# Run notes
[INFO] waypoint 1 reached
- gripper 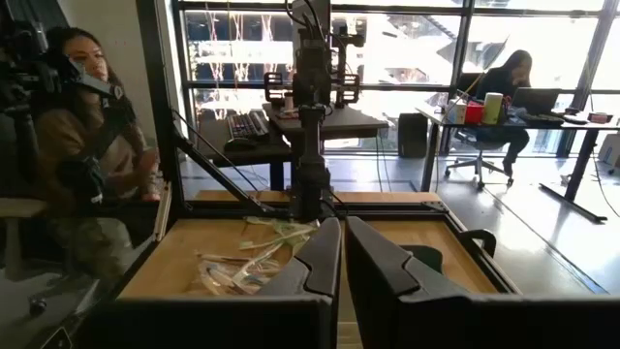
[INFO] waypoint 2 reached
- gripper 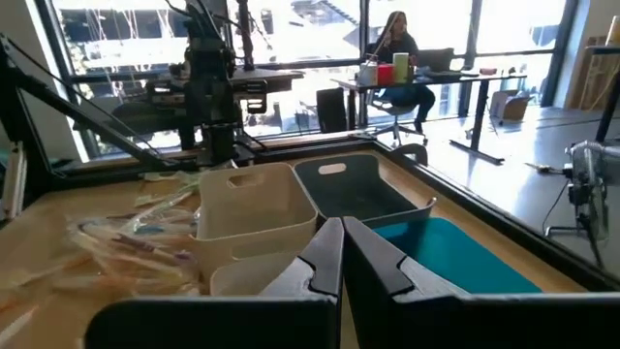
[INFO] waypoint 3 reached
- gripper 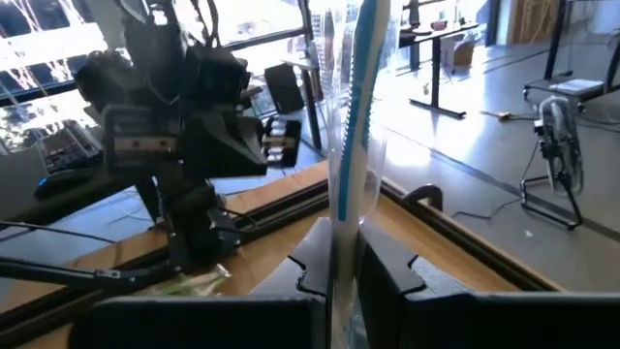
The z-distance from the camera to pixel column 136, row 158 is 0.27 m.
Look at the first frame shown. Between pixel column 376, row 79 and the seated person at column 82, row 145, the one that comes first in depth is the seated person at column 82, row 145.
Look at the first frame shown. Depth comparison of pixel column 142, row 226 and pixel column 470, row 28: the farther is pixel column 470, row 28.
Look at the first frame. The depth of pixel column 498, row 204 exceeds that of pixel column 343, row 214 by 1.92 m.
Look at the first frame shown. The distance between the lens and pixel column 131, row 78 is 3.36 m.
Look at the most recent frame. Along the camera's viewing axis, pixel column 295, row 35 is 3.36 m out.
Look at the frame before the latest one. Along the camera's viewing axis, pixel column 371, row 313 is 0.07 m out.
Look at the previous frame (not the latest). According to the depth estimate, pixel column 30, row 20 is 2.67 m from the camera.
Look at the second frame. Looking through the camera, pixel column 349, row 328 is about 0.30 m away.
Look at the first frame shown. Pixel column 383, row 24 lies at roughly 3.42 m from the camera.
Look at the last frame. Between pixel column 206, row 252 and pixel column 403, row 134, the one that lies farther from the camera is pixel column 403, row 134.
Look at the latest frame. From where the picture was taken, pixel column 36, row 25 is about 2.55 m away.
